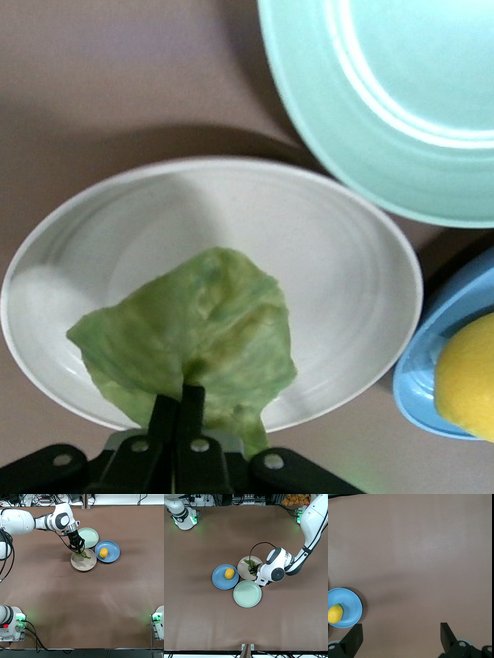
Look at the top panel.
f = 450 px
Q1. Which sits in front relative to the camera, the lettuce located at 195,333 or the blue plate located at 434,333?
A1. The closer one is the lettuce.

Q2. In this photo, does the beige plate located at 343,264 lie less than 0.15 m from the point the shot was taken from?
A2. no

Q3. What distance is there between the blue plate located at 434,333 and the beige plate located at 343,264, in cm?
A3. Approximately 7.6 cm.

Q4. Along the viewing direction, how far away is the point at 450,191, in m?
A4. 0.179 m.

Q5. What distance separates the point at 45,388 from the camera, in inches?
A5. Approximately 8.7 in.

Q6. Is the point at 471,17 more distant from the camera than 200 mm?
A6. no

